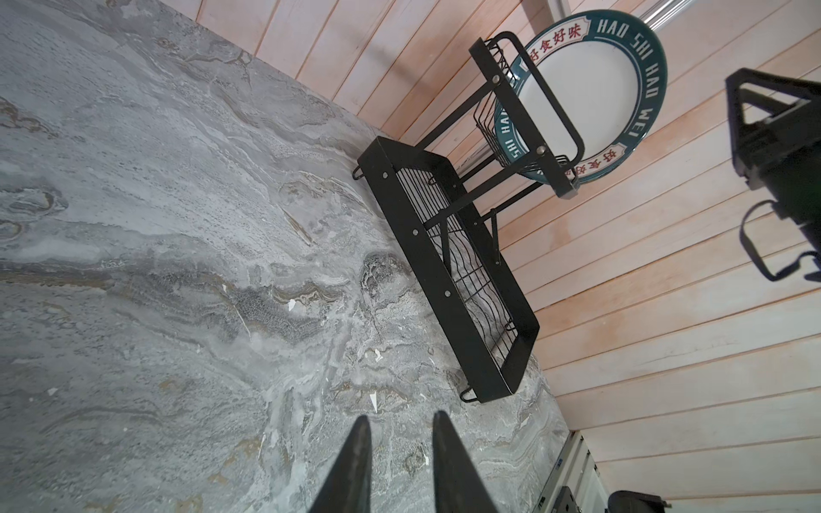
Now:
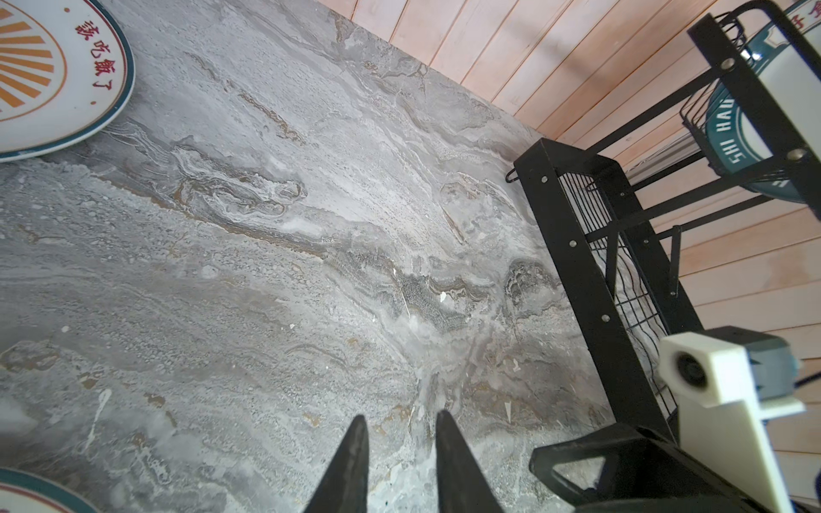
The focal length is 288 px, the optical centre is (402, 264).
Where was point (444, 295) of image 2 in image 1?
[293, 303]
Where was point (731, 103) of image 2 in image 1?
[505, 111]
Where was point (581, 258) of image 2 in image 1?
[423, 245]
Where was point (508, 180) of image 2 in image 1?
[355, 177]
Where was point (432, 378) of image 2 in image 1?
[285, 395]
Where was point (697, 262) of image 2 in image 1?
[511, 236]
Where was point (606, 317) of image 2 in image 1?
[447, 293]
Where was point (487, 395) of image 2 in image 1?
[351, 393]
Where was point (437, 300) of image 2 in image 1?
[284, 309]
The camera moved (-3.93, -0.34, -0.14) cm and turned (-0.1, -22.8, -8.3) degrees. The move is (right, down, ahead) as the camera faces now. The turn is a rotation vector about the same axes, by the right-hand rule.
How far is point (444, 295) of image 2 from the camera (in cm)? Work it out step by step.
Match in image 1: (293, 303)
Lens distortion: small
Without the rotation = (293, 303) rotated by (0.1, 22.8, 8.3) degrees = (408, 293)
Disparity in x = 408 − 444 = -36 px
Pixels from centre = 408 − 402 = 6 px
Depth = (focal length × move right − pixels from centre × move ahead) / disparity = (288 × (-3.93) − 6 × (-0.14)) / (-36) = (-1131.84 − (-0.84)) / (-36) = -1131 / (-36) = 31.4 cm
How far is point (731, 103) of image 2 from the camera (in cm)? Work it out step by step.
Match in image 1: (505, 111)
Lens distortion: small, but non-square pixels can throw off triangulation
Depth ≈ 33.5 cm
